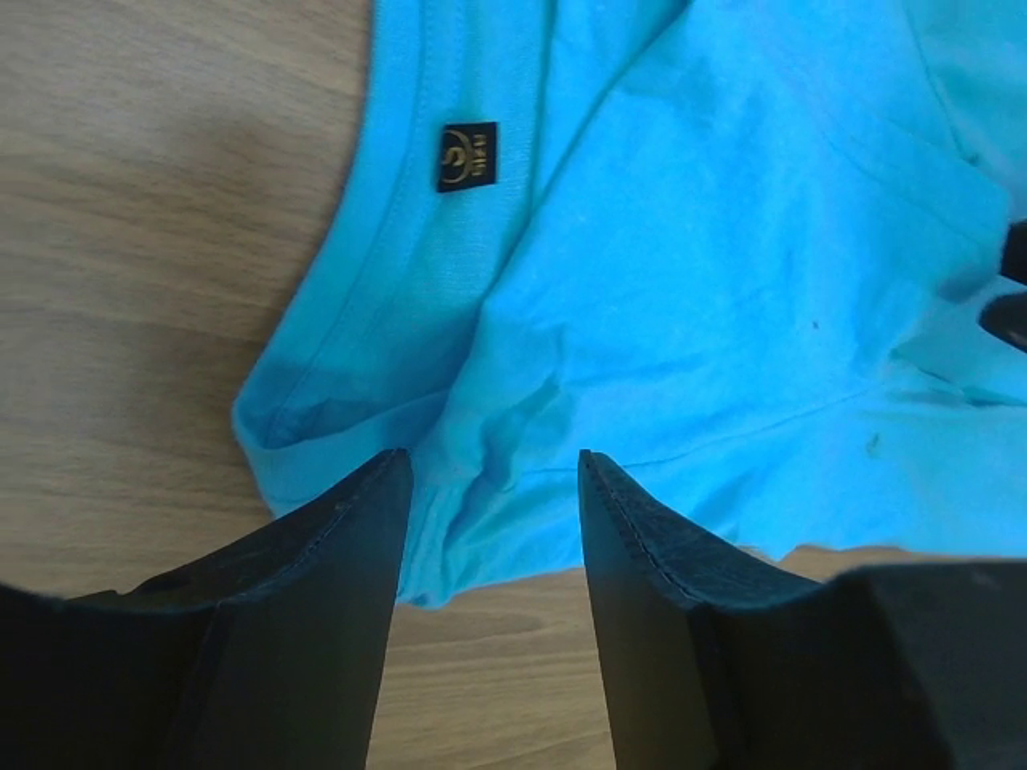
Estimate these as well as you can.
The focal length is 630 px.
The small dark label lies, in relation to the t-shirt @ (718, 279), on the left side of it in the image.
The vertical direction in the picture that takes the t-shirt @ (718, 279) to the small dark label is up.
